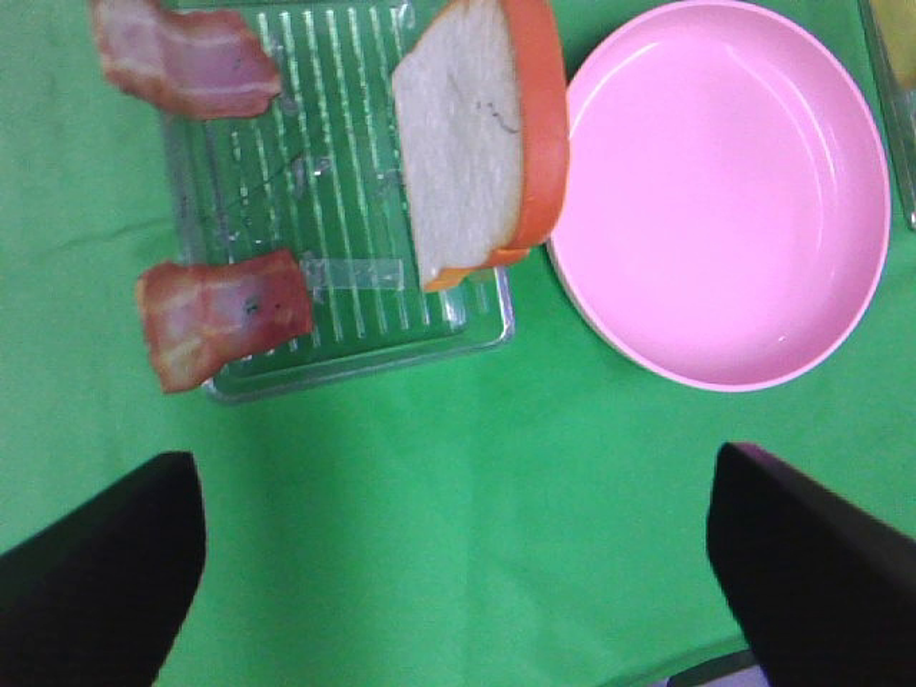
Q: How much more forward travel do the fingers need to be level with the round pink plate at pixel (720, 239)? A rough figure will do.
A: roughly 11 inches
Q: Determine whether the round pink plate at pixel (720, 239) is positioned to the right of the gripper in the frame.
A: yep
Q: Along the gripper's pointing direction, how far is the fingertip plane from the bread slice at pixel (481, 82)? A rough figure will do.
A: roughly 7 inches
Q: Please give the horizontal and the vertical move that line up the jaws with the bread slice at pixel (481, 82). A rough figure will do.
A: 0 inches to the right and 2 inches up
